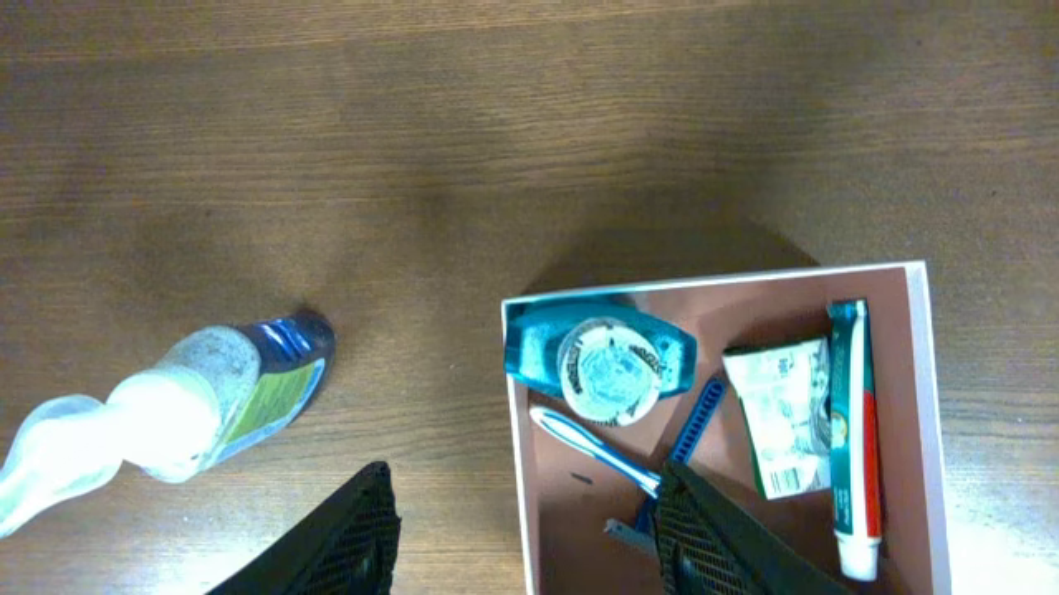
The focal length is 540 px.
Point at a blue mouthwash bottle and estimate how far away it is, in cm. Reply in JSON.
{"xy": [601, 356], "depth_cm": 16.9}
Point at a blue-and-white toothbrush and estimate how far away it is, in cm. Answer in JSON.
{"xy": [560, 427], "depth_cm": 32.6}
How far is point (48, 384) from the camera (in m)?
0.37
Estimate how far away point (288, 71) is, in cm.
35.2
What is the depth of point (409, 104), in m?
0.35
